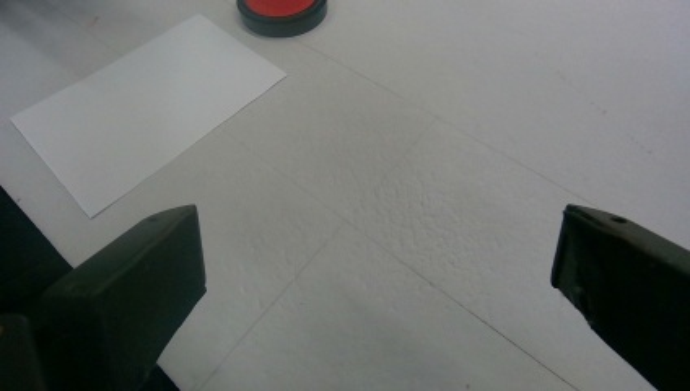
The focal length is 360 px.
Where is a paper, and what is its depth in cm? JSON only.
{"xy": [113, 126], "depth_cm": 22.4}
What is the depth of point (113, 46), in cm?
26.0
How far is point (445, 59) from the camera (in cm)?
25.0
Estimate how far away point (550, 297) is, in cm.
17.0
